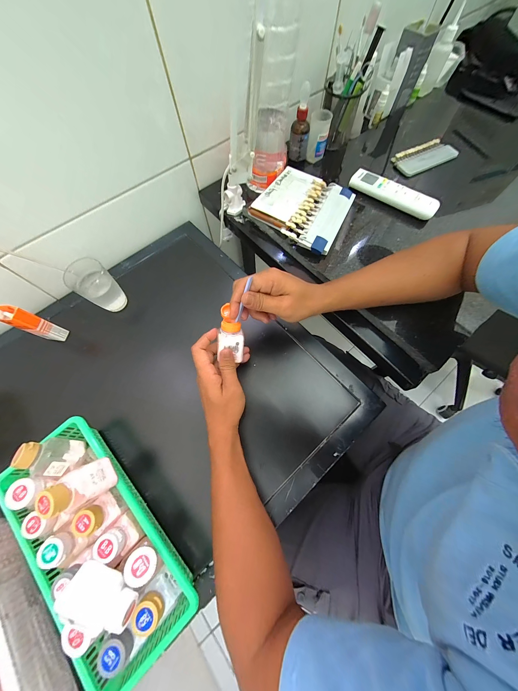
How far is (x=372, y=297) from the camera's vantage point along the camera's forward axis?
0.335 metres

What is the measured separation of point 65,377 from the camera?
46.1 centimetres

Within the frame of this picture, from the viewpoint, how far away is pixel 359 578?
0.384 m

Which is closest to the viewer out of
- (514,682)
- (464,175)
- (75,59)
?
(514,682)

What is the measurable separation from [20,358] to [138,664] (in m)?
0.514

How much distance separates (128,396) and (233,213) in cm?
47.3

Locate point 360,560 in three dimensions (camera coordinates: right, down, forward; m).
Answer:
(0.184, 0.391, 0.398)

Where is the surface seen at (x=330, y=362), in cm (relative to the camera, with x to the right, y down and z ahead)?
(13.4, 3.3, 41.2)

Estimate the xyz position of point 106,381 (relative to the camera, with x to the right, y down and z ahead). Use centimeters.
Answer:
(-34.5, 8.1, 49.3)

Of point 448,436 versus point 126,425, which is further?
point 126,425

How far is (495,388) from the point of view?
3.649ft

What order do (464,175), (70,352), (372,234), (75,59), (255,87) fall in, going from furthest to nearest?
(464,175), (75,59), (70,352), (372,234), (255,87)

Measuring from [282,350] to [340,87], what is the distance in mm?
634

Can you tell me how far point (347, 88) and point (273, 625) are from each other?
2.899 ft

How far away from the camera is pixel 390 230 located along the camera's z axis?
0.439 metres

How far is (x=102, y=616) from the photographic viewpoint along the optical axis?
0.748 ft

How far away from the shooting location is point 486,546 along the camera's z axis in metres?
0.166

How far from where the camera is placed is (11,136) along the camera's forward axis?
0.671 m

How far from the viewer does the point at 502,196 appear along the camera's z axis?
3.359 feet

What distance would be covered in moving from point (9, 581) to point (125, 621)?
0.189 m

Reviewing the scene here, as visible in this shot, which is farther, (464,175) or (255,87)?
(464,175)

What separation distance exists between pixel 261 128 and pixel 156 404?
628 mm

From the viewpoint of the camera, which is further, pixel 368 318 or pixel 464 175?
pixel 464 175
